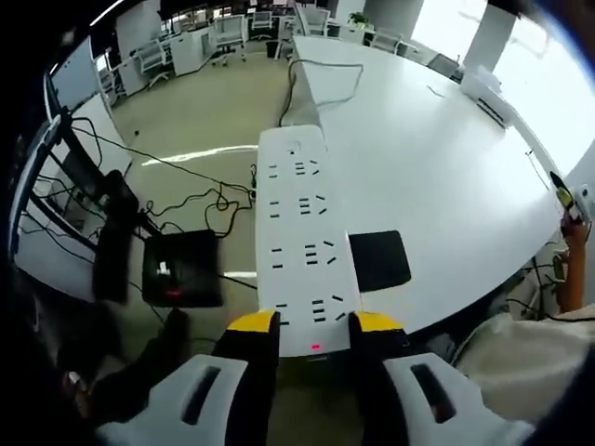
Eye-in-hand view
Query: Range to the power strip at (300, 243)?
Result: 14.7 cm
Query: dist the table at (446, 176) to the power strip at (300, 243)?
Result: 24.0 cm
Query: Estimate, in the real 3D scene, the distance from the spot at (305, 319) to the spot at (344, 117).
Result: 26.6 cm
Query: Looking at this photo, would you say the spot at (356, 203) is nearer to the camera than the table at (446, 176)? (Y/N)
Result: Y
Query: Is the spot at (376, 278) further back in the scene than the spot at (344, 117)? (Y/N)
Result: N
